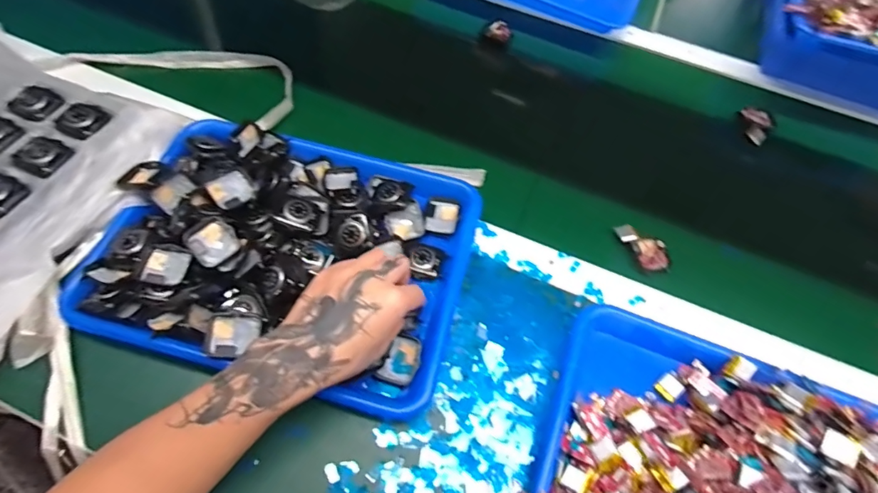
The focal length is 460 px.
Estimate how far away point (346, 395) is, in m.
0.417
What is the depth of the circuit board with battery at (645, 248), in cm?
49.9
